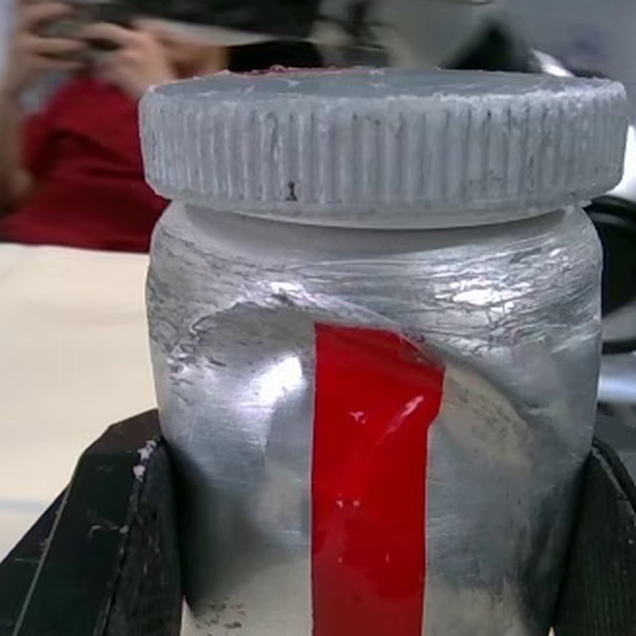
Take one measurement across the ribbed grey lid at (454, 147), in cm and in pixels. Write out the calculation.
Real span ≈ 4.5 cm
Endpoints: (142, 147), (623, 147)
Span in pixels = 623 − 142 = 481 px
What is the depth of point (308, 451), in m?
0.072
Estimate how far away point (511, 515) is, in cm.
7.4
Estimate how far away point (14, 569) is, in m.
0.068
